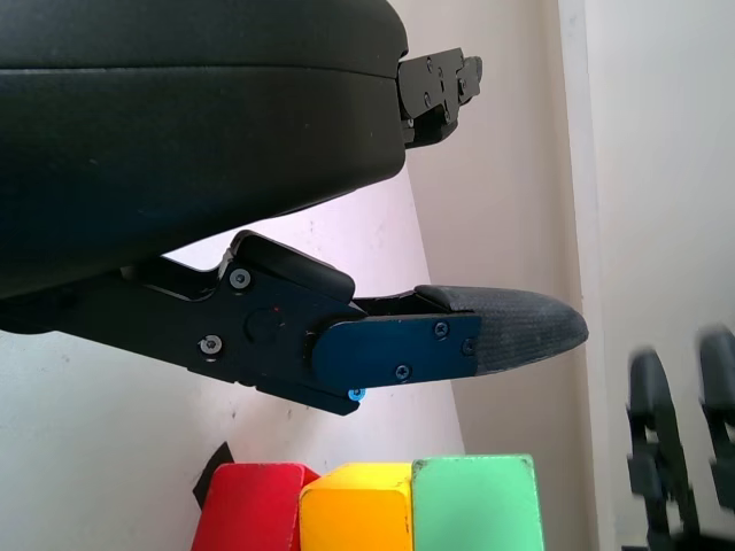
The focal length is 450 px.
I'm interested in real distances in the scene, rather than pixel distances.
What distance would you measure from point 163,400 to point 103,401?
2.8cm

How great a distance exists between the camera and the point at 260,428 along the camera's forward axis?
0.240 meters

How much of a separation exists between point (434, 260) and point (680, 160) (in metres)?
0.352

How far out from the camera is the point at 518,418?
76.0 centimetres

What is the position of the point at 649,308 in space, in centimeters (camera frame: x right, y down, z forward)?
(41.8, 5.2, 66.0)

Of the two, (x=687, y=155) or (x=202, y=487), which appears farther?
(x=687, y=155)

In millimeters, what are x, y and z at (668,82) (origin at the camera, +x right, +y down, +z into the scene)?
(378, -239, 558)

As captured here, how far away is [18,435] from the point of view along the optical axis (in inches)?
5.11

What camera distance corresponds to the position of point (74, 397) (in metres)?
0.147

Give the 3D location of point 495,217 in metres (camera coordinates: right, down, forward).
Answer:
(0.190, -0.082, 0.664)

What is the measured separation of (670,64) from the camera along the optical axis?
0.552 m

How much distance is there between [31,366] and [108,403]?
0.100ft

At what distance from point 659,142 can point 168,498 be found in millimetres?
667

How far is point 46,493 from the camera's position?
5.28 inches

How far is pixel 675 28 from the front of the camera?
538 mm

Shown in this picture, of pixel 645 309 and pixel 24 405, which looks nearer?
pixel 24 405

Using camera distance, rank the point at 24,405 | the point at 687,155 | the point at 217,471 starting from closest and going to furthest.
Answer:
1. the point at 24,405
2. the point at 217,471
3. the point at 687,155

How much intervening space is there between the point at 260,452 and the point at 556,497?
760 mm

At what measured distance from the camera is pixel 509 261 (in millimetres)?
683

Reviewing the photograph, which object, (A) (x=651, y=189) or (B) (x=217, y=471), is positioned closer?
(B) (x=217, y=471)

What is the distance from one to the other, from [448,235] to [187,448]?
1.819ft

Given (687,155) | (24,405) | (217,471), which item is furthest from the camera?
(687,155)

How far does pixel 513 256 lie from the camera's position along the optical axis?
26.73 inches
